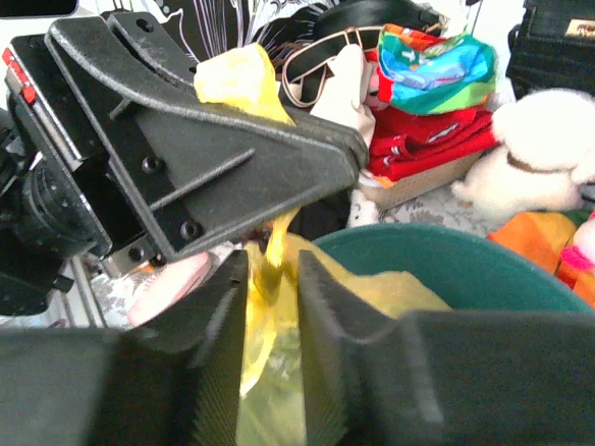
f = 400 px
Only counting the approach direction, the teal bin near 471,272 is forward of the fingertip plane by 8.1 cm.
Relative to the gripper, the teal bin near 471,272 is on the right.
